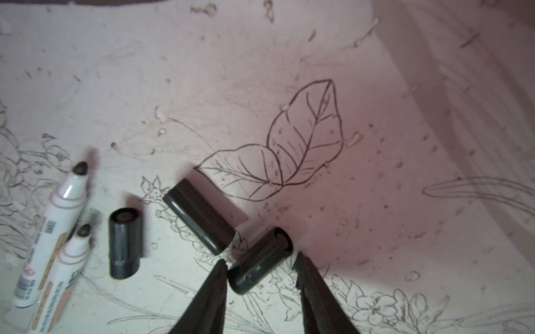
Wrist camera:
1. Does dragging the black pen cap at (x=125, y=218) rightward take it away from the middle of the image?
no
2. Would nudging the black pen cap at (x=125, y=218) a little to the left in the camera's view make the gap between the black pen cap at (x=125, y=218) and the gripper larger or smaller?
larger
